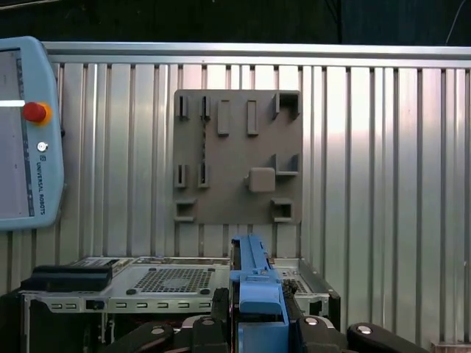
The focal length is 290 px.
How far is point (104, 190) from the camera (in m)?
0.475
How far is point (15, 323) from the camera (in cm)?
30.6
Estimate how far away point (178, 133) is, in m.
0.468
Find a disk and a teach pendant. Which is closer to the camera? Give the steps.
Disk: at (254, 268), depth ≈ 17.5 cm
Teach pendant: at (21, 132), depth ≈ 44.3 cm
Compare the depths: 17.5 < 44.3
Closer to the camera: disk
